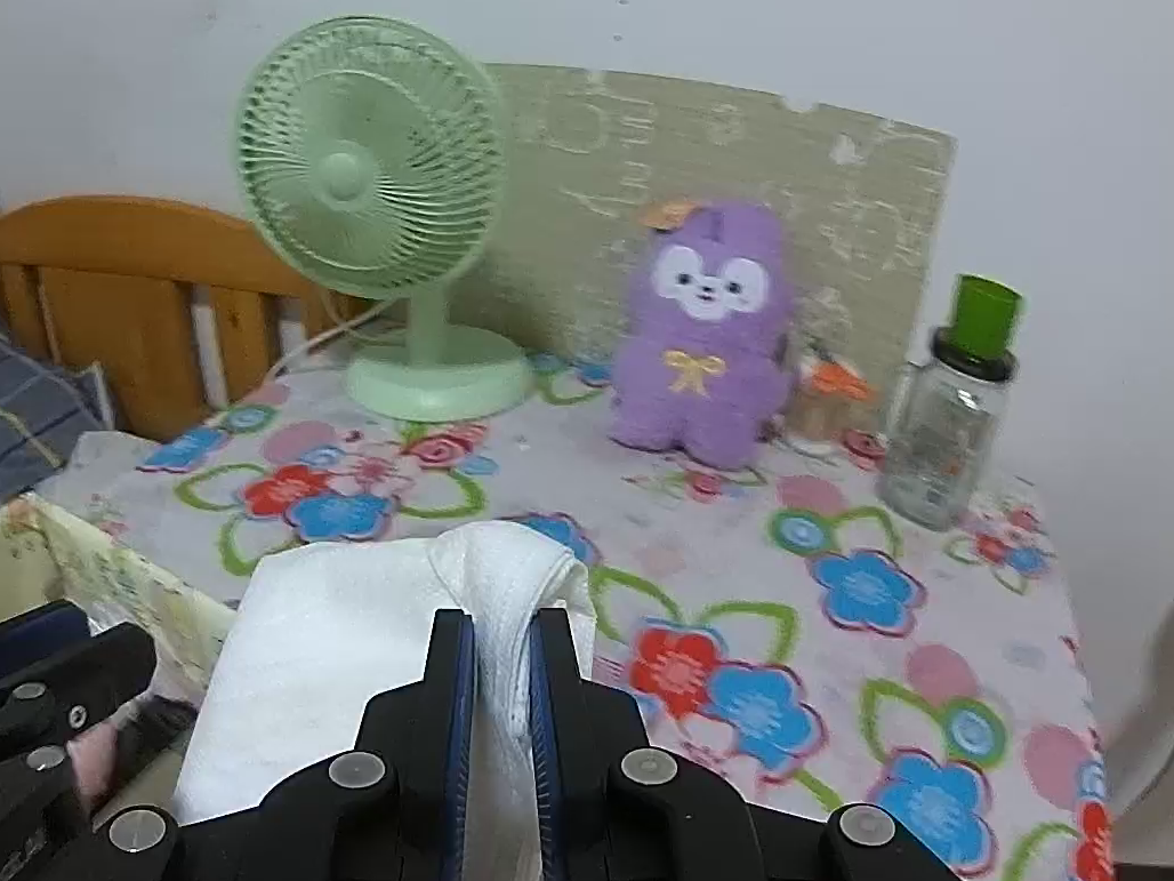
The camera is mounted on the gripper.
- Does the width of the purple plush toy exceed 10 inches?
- no
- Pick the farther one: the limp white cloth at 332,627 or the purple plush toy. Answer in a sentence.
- Of the limp white cloth at 332,627 and the purple plush toy, the camera is farther from the purple plush toy.
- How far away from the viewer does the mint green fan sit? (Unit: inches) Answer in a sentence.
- In this image, the depth of the mint green fan is roughly 17.3 inches.
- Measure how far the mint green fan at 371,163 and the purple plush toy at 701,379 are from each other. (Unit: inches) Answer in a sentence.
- The Euclidean distance from the mint green fan at 371,163 to the purple plush toy at 701,379 measures 11.3 inches.
